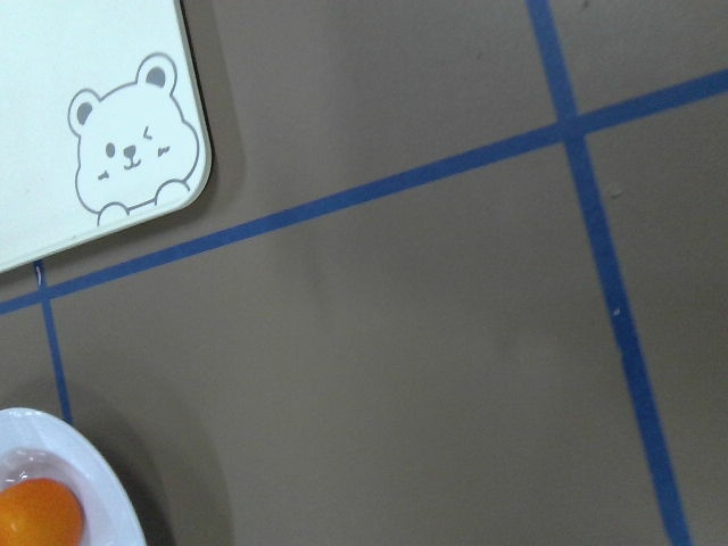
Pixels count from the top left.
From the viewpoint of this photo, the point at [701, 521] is 24.0 centimeters away.
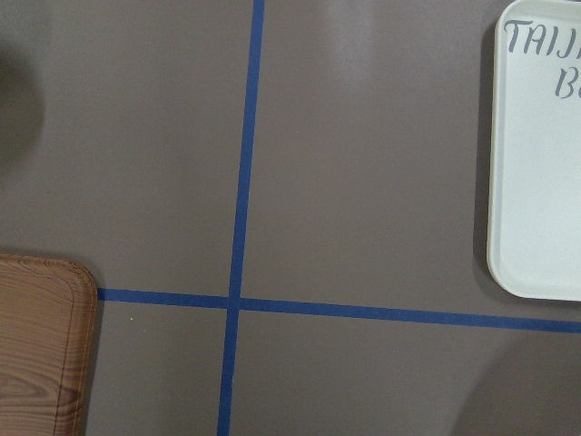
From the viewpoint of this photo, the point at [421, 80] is 37.9 centimeters away.
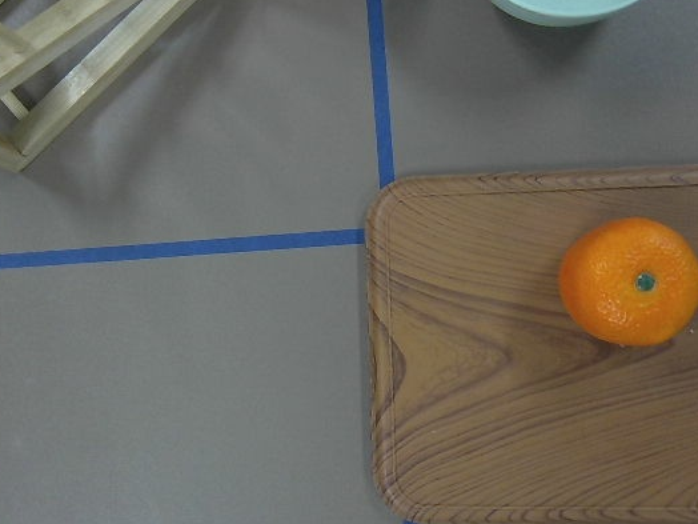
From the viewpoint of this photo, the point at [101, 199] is 41.7 centimeters away.
